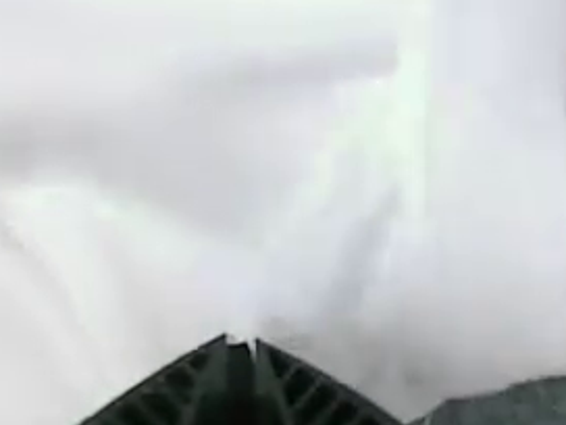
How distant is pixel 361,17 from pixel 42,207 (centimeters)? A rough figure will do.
It comes to 5 cm.

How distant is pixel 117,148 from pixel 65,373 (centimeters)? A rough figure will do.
It comes to 4 cm.

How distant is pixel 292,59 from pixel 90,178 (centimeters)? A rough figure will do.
It comes to 3 cm.

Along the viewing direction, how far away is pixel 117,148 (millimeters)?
I'd estimate 136 mm.

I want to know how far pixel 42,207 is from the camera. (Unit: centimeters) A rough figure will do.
That's 14 cm.

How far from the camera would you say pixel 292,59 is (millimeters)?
Maybe 130 mm.

